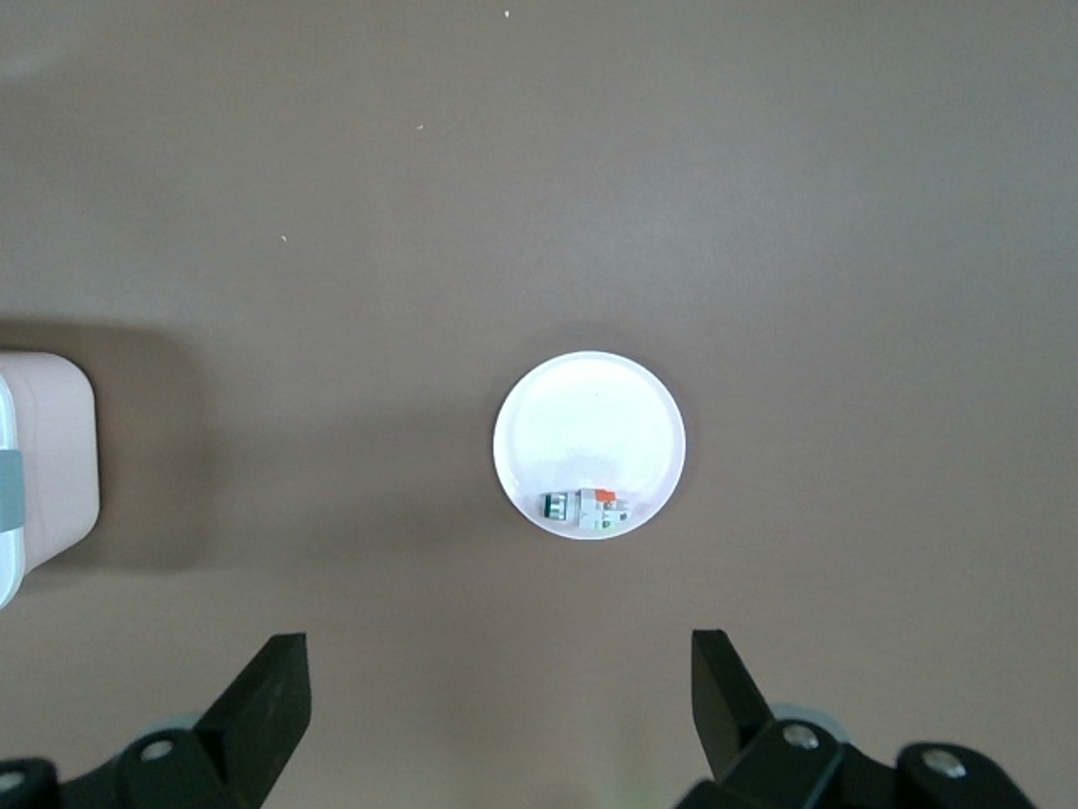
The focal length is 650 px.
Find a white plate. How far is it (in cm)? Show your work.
Position in the image: (590, 422)
Opposite edges: (494, 444), (684, 444)
Size in pixels = 684 - 494 = 190 px
Physical size ~ 18.5 cm
Depth = focal length * physical size / size in pixels = 650 * 18.5 / 190 = 63.3 cm
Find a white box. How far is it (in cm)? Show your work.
Position in the image: (46, 396)
Opposite edges: (49, 354), (49, 558)
Size in pixels = 558 - 354 = 204 px
Physical size ~ 18.9 cm
Depth = focal length * physical size / size in pixels = 650 * 18.9 / 204 = 60.2 cm
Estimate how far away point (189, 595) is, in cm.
68.0
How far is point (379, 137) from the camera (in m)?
0.611
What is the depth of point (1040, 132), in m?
0.594
